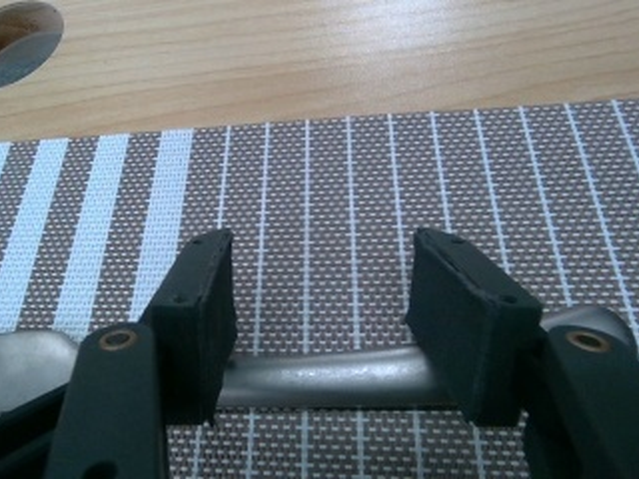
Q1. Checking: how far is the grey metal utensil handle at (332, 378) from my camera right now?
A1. About 101 mm

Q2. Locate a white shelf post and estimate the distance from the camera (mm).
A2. Not visible

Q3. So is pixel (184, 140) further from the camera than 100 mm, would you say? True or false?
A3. True

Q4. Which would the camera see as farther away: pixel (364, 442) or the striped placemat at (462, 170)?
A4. The striped placemat at (462, 170)

